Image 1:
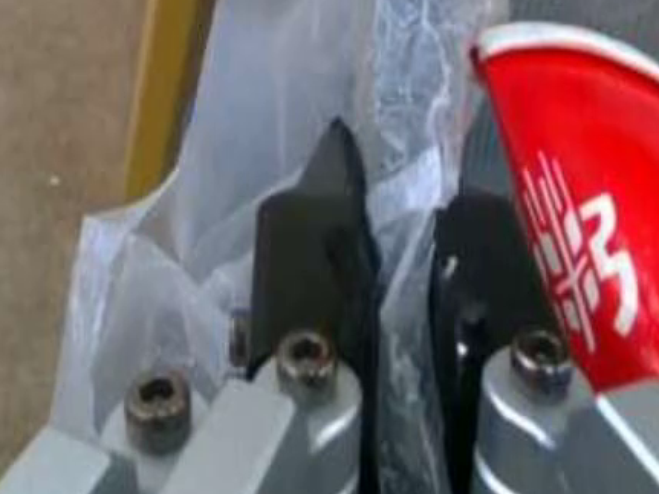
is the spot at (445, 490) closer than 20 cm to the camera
Yes
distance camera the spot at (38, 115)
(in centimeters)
62.7
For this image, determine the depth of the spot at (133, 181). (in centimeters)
54.1
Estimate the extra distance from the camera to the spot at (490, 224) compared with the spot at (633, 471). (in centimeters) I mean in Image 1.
3.7
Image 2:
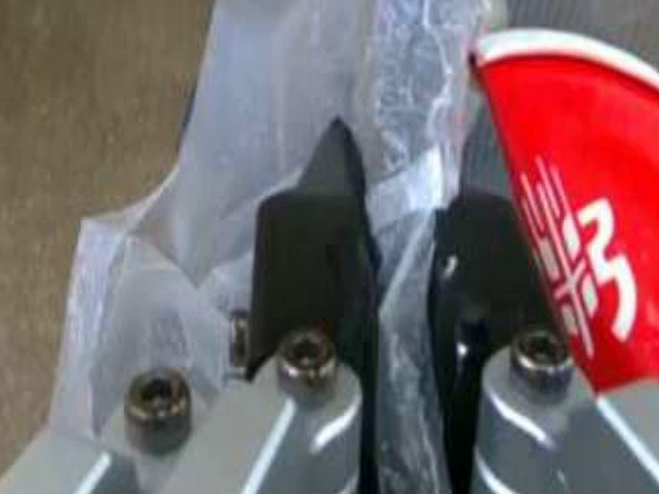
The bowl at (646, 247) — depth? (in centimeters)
13.9
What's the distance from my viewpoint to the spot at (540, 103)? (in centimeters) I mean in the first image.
15.2
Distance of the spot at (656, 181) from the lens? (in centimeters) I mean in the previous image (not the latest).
14.6
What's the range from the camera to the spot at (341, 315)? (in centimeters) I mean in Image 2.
10.0
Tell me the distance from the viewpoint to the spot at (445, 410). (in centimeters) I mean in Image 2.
10.6
